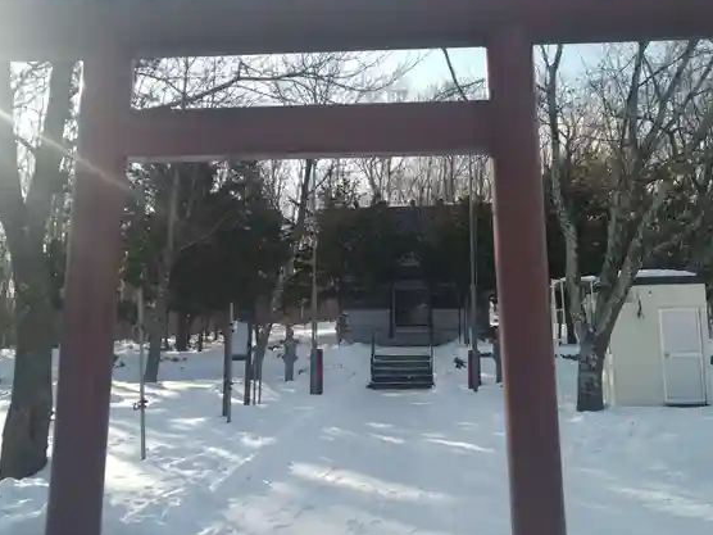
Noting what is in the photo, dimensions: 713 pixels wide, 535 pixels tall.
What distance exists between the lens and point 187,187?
23.1m

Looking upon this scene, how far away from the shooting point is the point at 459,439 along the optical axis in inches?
422

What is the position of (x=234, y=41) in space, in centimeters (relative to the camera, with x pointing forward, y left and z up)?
(517, 81, 149)

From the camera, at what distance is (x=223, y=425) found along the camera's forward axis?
481 inches

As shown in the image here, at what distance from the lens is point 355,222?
96.7 feet

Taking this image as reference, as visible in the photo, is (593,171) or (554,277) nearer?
(593,171)

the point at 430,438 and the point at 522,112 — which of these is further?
the point at 430,438

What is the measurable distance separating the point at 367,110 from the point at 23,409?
515 cm

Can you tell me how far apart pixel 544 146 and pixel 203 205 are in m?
12.7

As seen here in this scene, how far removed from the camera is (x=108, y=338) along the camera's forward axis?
498 cm

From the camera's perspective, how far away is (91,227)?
197 inches

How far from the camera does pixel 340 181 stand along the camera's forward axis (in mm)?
31809

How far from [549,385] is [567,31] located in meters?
2.24

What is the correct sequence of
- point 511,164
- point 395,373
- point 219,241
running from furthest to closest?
1. point 219,241
2. point 395,373
3. point 511,164

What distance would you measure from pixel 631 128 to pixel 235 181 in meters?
15.9

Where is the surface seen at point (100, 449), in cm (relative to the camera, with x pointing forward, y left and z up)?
(486, 160, -114)

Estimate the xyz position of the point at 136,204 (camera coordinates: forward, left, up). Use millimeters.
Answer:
(21934, 6170, 1762)

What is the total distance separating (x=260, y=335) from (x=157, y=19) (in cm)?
1596

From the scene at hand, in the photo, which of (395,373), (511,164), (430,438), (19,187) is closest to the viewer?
(511,164)

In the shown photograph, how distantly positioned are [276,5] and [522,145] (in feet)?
5.87

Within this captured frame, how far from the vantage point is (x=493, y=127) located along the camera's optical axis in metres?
4.87

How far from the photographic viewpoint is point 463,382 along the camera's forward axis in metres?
19.7

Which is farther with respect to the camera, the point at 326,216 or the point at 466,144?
the point at 326,216
